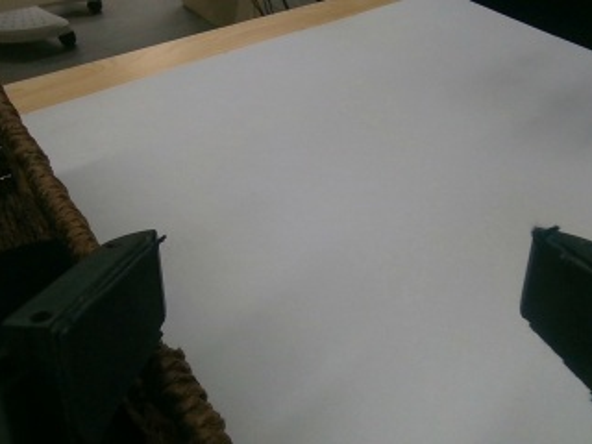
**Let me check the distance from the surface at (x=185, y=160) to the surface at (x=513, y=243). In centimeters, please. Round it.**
Straight line: 25 cm.

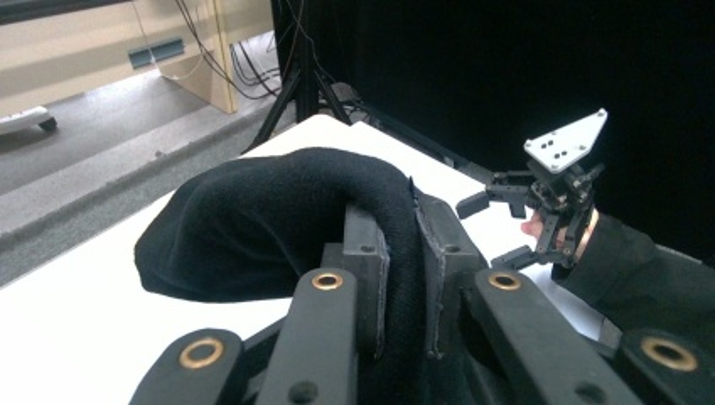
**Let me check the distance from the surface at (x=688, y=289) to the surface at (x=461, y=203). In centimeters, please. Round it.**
Straight line: 23 cm.

